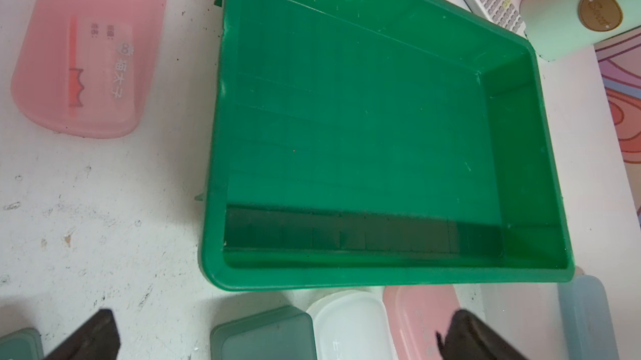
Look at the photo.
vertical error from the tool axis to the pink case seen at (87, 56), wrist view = up by 3.2 centimetres
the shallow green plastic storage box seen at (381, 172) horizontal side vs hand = right
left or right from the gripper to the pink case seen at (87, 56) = left
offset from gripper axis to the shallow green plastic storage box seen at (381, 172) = right by 9.7 centimetres, then down by 8.6 centimetres
